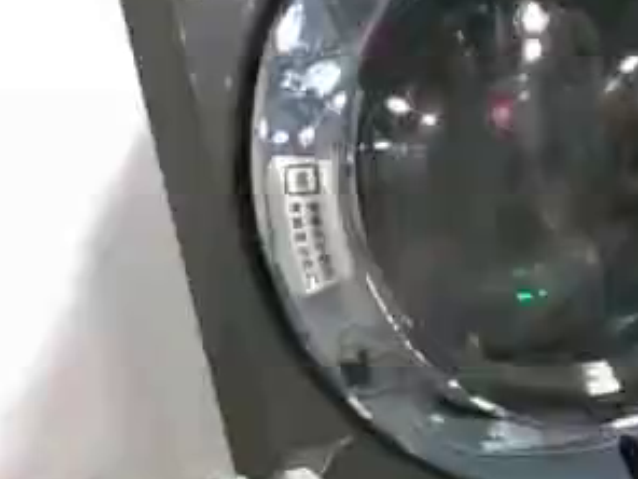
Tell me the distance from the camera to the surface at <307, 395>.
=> Roughly 0.569 m.
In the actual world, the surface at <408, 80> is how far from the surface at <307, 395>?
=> Estimated: 0.260 m.
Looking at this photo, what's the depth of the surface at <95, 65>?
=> Around 1.343 m.
